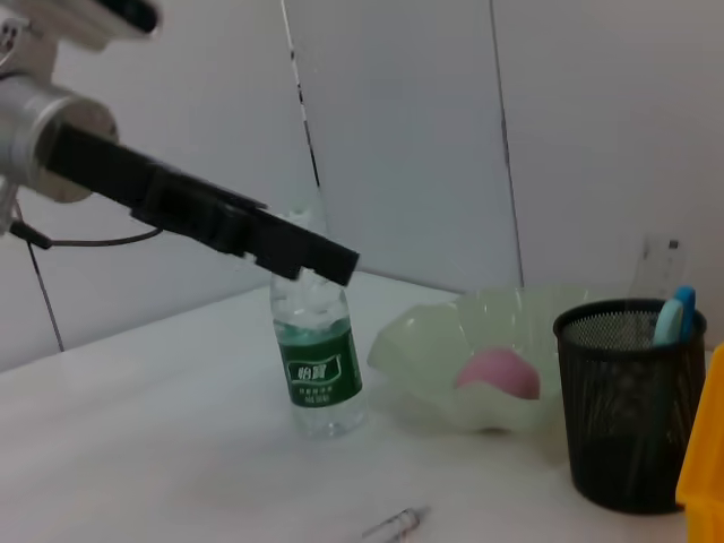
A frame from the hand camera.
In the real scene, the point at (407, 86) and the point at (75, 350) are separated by 52 cm, point to point.
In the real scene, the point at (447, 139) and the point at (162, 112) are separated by 39 cm, point to point.
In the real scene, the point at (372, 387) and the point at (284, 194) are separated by 47 cm, point to point.
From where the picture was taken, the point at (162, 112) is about 90 cm away.
